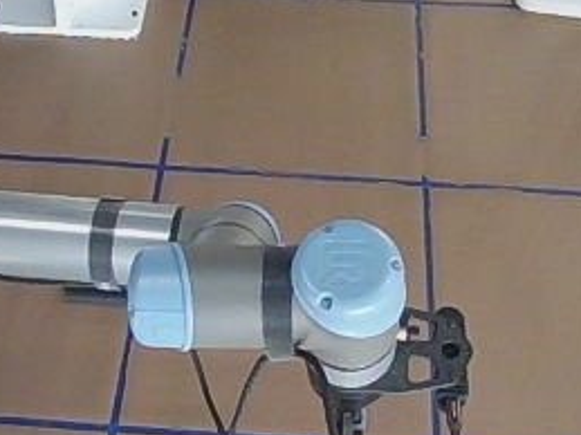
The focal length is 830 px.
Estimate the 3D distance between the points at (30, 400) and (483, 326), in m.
0.595
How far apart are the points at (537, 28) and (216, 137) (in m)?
0.599
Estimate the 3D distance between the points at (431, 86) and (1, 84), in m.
0.702
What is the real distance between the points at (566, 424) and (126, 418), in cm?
54.6
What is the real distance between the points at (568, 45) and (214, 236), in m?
0.990
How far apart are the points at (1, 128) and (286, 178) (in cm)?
45.7
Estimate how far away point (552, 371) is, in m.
1.066
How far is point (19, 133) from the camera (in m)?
1.293
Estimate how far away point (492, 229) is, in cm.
119.3
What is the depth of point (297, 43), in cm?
140.5
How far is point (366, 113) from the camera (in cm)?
131.6
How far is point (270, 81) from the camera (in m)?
1.356
